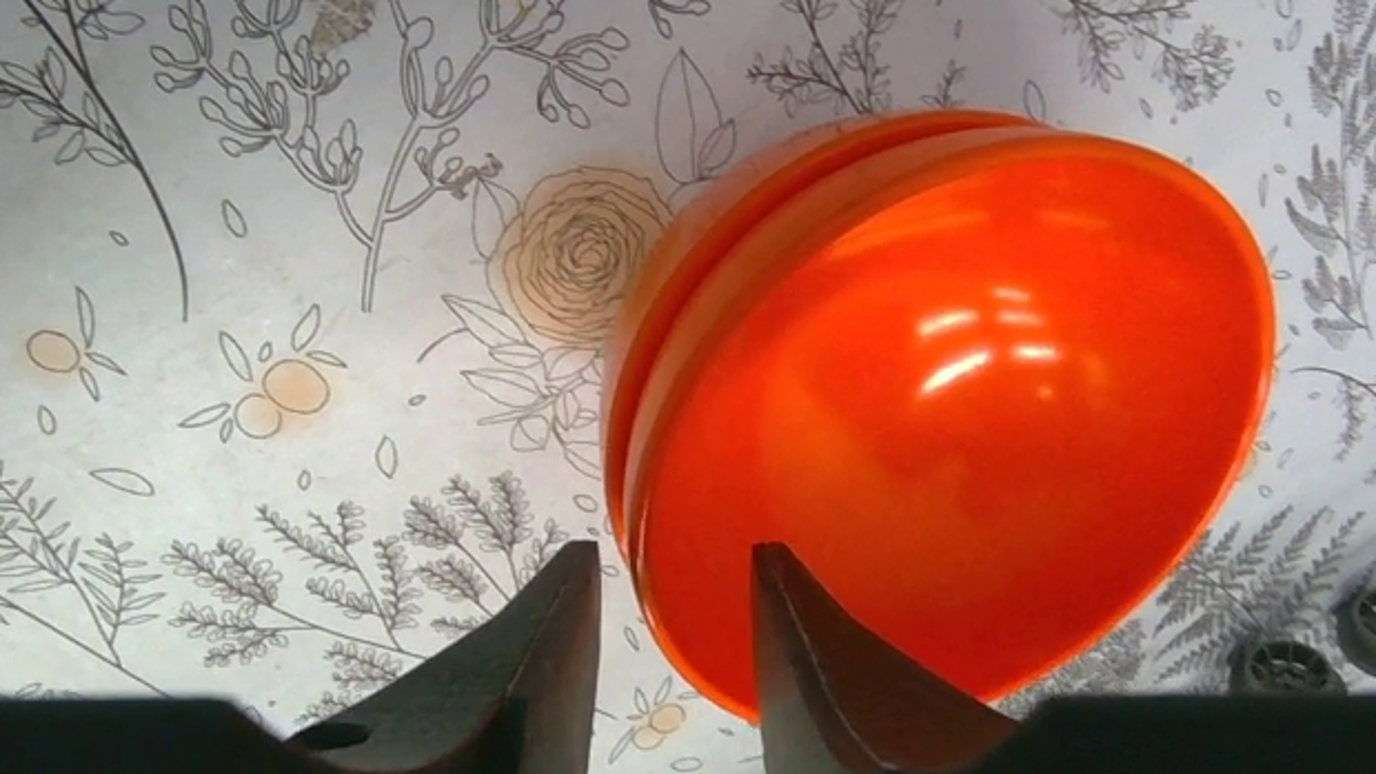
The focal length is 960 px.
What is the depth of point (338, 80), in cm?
16.9
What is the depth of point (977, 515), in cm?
18.5
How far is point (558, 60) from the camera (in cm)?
17.9
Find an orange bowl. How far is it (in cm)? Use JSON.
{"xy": [942, 362], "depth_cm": 17.8}
